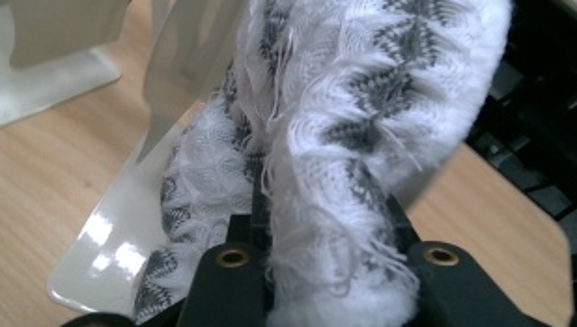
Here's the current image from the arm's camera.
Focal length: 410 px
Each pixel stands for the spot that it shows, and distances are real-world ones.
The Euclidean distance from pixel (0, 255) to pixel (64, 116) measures 9.1 cm.
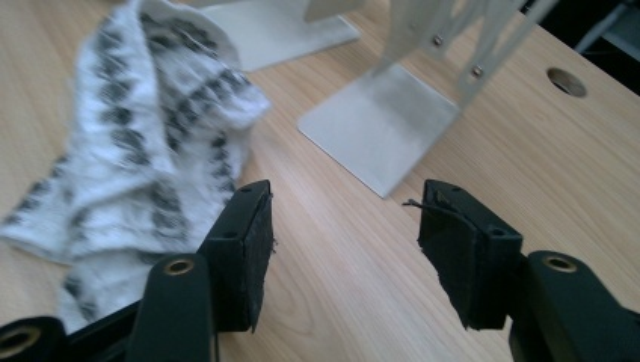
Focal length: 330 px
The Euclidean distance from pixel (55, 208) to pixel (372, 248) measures 16.8 cm.
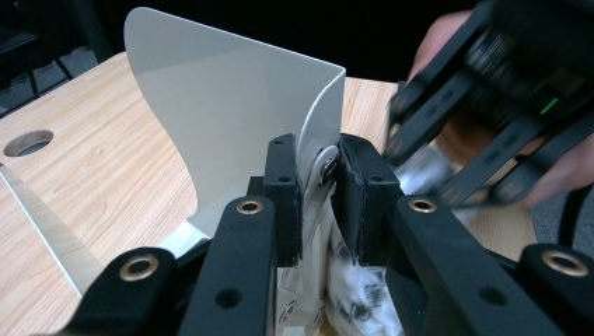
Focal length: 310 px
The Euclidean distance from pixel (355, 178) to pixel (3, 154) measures 42.6 cm.
